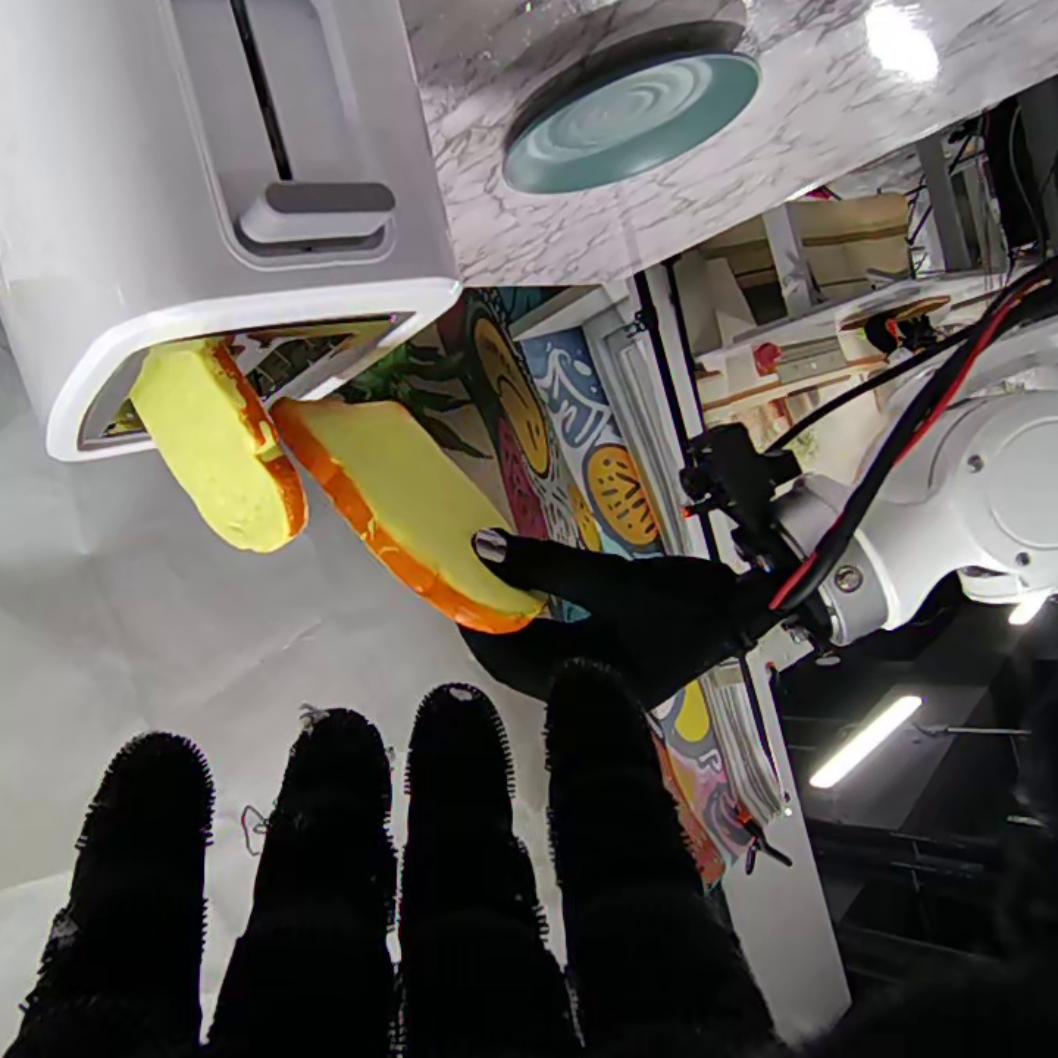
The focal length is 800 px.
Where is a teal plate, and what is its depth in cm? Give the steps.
Position in the image: (631, 100)
Edge pixels: (506, 173), (757, 72)
Size in the image = √((757 − 506)² + (173 − 72)²) = 271 px
Real size ≈ 17.8 cm
Distance = focal length × real size ÷ size in the image = 800 × 17.8 ÷ 271 = 52.5 cm
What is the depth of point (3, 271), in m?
0.322
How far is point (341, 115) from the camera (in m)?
0.253
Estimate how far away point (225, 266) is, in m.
0.227
